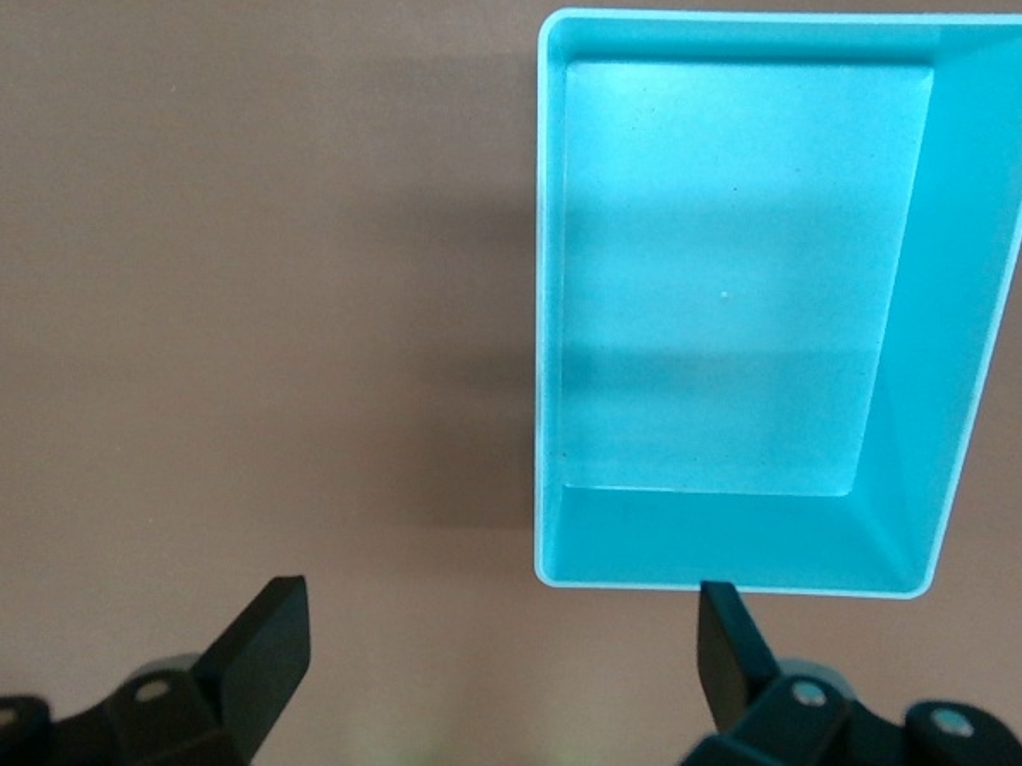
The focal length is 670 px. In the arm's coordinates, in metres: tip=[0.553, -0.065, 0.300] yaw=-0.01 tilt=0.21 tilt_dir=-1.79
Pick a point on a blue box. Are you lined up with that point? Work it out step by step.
Blue box: at (971, 285)
Where the gripper would land: (545, 349)
Error right in the image ≈ 0.231 m
Error up in the image ≈ 0.029 m
Image right, in the arm's axes = (cos(yaw), sin(yaw)) = (cos(-0.01), sin(-0.01)) = (1.000, -0.010)
Image up, in the arm's axes = (-sin(yaw), cos(yaw)) = (0.010, 1.000)
Move = error right * image right + error up * image up = 0.231 * (1.000, -0.010) + 0.029 * (0.010, 1.000) = (0.231, 0.027) m
Target = tip + move = (0.553, -0.065) + (0.231, 0.027) = (0.784, -0.038) m
Length of the move = sqrt(0.231^2 + 0.027^2) = 0.233 m
Lined up (within 0.02 m)? 0.233 >= 0.02, so no
